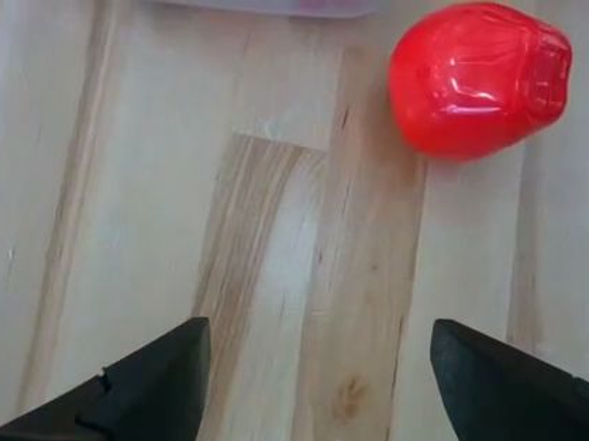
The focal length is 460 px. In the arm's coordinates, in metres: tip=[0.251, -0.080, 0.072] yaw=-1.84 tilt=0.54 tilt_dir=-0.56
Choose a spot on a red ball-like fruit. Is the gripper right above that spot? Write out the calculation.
Red ball-like fruit: at (478, 78)
Where the gripper would land: (276, 338)
Error right in the picture ≈ 0.060 m
Error up in the picture ≈ 0.085 m
Picture right, in the arm's axes = (cos(yaw), sin(yaw)) = (cos(-1.84), sin(-1.84)) = (-0.266, -0.964)
Picture up, in the arm's axes = (-sin(yaw), cos(yaw)) = (0.964, -0.266)
Move = error right × picture right + error up × picture up = 0.060 × (-0.266, -0.964) + 0.085 × (0.964, -0.266) = (0.066, -0.080) m
Goal = tip + move = (0.251, -0.080) + (0.066, -0.080) = (0.317, -0.160) m
Length of the move = √(0.066² + (-0.080)²) = 0.104 m
Lined up (within 0.02 m)? 0.104 ≥ 0.02, so no
